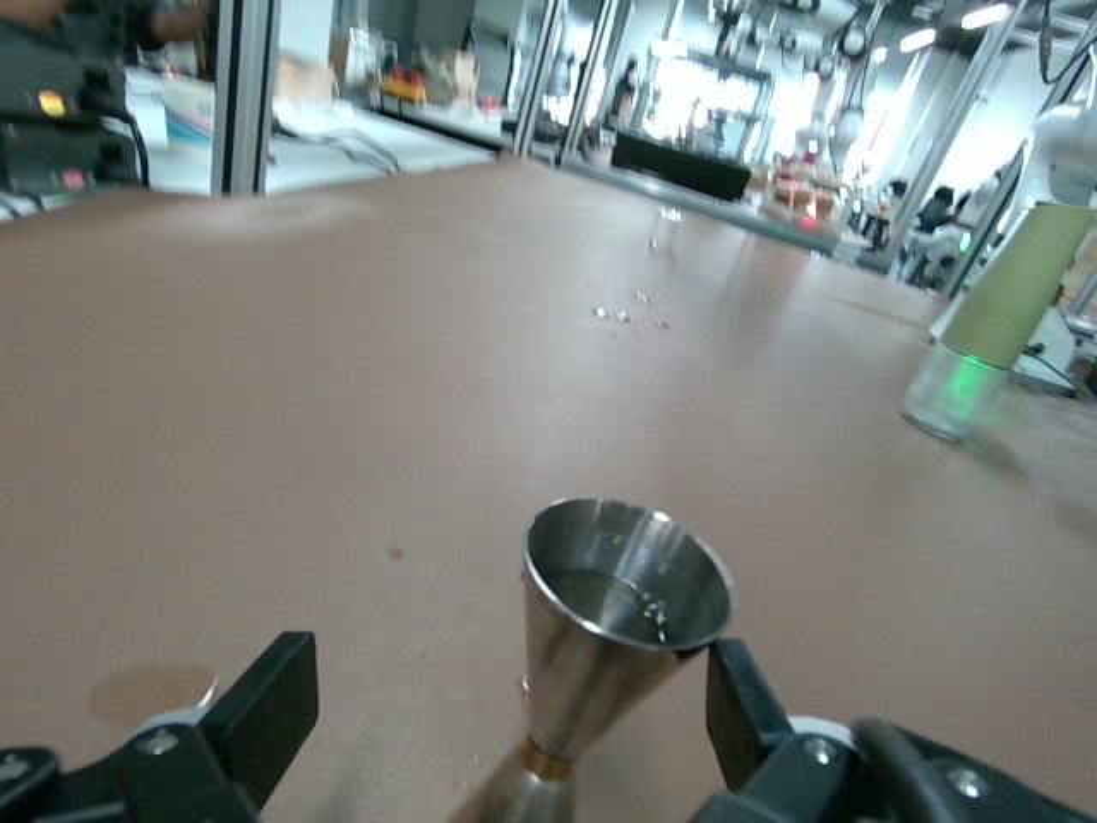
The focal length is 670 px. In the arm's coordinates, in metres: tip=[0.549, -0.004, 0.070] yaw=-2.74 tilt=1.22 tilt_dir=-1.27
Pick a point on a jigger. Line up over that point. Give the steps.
Jigger: at (629, 595)
Where the gripper would land: (511, 670)
Gap right in the picture ≈ 0.027 m
Gap up in the picture ≈ 0.016 m
Picture right, in the arm's axes = (cos(yaw), sin(yaw)) = (cos(-2.74), sin(-2.74)) = (-0.920, -0.391)
Picture up, in the arm's axes = (-sin(yaw), cos(yaw)) = (0.391, -0.920)
Move = gap right × picture right + gap up × picture up = 0.027 × (-0.920, -0.391) + 0.016 × (0.391, -0.920) = (-0.019, -0.025) m
New position = tip + move = (0.549, -0.004) + (-0.019, -0.025) = (0.530, -0.029) m
Length of the move = √((-0.019)² + (-0.025)²) = 0.031 m
Lined up before moving (within 0.02 m)? 0.031 ≥ 0.02, so no
